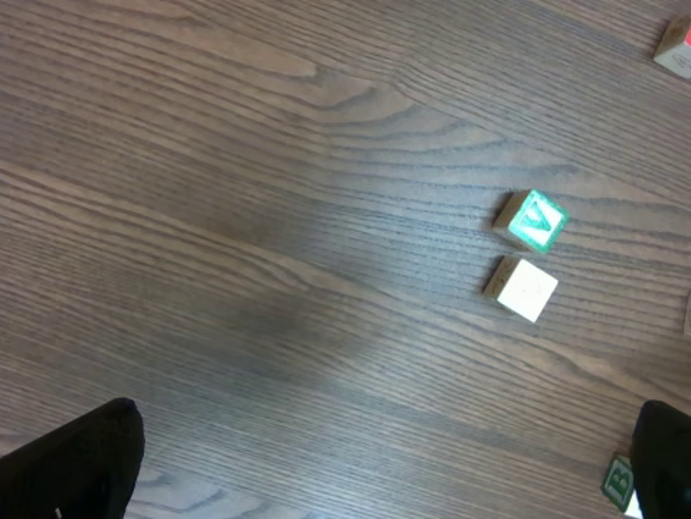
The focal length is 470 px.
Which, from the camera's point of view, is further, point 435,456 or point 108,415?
point 435,456

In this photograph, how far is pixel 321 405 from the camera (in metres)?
0.314

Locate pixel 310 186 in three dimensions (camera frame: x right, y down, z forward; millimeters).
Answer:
(-22, -47, 305)

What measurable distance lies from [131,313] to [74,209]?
73 millimetres

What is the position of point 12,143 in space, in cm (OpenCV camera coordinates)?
(-20.3, -7.1, 29.9)

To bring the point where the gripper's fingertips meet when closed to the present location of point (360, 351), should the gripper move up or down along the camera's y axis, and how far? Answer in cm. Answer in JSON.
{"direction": "down", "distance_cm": 2.7}

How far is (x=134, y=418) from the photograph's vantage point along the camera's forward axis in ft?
0.305

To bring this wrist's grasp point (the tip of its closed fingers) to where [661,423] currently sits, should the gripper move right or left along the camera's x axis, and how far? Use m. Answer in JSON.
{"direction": "right", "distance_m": 0.051}

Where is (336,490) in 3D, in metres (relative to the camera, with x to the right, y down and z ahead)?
(-0.006, 0.157, 0.318)

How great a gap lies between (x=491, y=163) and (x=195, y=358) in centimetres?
23.3

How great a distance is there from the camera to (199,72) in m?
0.299

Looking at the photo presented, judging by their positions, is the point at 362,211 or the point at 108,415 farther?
the point at 362,211

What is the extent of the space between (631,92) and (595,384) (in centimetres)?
20.4

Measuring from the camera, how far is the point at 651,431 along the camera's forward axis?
8.3cm

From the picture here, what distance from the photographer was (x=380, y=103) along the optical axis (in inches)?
11.89

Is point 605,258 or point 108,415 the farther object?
point 605,258

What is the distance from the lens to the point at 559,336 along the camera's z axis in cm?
31.4

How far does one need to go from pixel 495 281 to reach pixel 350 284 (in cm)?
9.4

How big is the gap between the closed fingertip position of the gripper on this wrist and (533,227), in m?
0.220

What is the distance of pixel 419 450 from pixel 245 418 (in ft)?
0.392

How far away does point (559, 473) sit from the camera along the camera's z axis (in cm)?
32.1

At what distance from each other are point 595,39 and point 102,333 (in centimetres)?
37.7

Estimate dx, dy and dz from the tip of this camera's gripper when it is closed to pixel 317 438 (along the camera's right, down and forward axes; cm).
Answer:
(-2.4, 8.6, 22.0)

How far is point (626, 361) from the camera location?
317 mm

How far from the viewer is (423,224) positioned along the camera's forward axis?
12.11 inches
